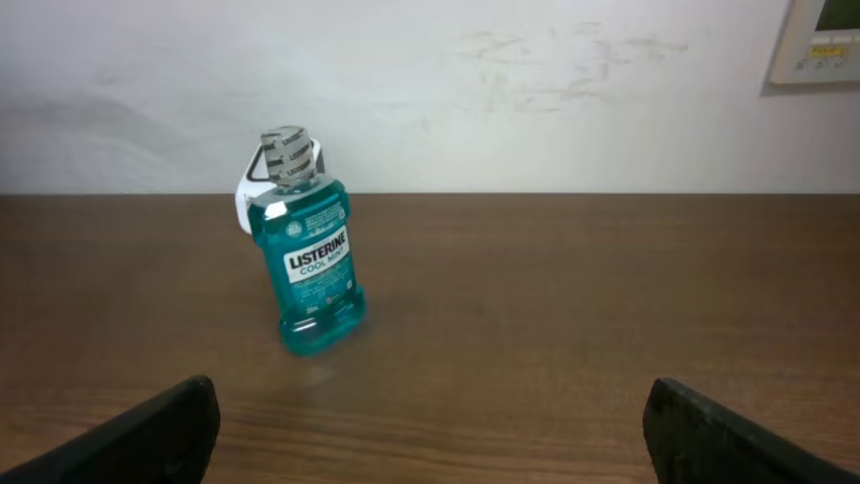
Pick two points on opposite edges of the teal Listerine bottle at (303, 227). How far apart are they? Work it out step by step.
Physical size ≈ 17.2 cm
Endpoints: (278, 127), (332, 343)
Size in pixels = √((332 - 278)² + (343 - 127)²) = 223 px
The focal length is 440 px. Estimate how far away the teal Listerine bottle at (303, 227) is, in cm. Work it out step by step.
Distance = focal length · physical size / size in pixels = 440 · 17.2 / 223 = 33.9 cm
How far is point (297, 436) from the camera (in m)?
0.287
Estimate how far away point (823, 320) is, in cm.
35.7
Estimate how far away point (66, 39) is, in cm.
59.7
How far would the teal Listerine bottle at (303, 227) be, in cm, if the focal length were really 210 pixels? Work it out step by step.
Distance = focal length · physical size / size in pixels = 210 · 17.2 / 223 = 16.2 cm
